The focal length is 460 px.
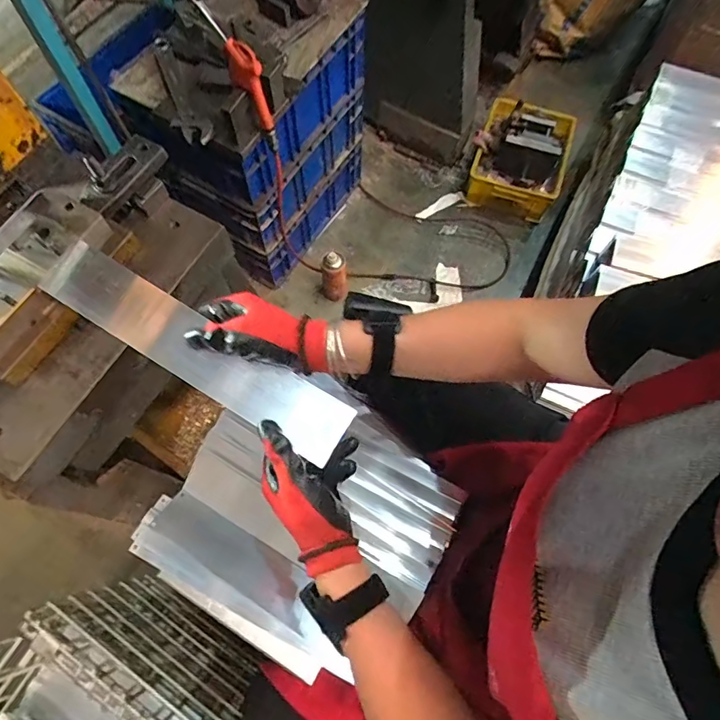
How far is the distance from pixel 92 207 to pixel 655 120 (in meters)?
1.20

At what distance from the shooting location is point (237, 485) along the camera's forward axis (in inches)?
23.47

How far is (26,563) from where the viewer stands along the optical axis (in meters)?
1.07

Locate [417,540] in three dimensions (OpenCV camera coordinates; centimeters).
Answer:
(7.0, 21.9, 56.5)

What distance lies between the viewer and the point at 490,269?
53.40 inches

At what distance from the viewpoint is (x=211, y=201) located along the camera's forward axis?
3.492 feet

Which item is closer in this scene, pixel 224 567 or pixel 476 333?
pixel 476 333

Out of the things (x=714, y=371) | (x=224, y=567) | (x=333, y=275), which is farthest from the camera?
(x=333, y=275)

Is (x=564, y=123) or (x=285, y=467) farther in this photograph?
(x=564, y=123)

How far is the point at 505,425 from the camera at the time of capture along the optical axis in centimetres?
59.2

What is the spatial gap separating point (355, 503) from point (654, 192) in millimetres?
965

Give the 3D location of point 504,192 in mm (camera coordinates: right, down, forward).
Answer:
(422, -486, 1352)

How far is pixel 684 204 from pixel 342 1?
849 mm

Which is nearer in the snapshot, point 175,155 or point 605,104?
point 175,155

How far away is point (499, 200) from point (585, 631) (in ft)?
4.32

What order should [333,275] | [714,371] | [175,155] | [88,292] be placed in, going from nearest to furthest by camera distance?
[714,371] → [88,292] → [175,155] → [333,275]

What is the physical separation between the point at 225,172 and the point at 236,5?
36.2 centimetres

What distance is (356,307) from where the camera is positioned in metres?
0.47

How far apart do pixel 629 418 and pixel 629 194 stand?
3.135 feet

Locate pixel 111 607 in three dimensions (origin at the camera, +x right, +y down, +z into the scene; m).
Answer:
(-0.395, 0.393, 0.738)

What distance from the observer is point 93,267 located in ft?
1.50

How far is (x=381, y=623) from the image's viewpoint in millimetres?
383

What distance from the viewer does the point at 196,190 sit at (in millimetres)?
1057
